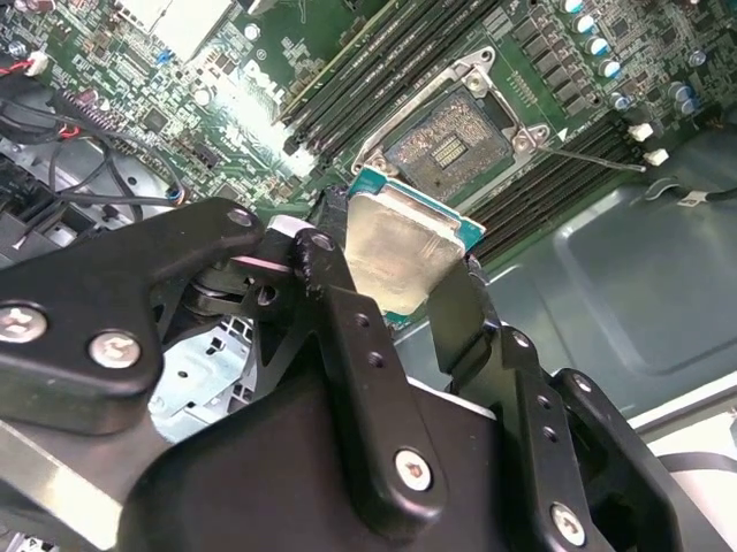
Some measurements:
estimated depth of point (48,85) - 254 mm
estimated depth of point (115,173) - 281 mm
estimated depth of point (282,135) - 265 mm
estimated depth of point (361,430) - 65 mm
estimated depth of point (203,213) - 99 mm
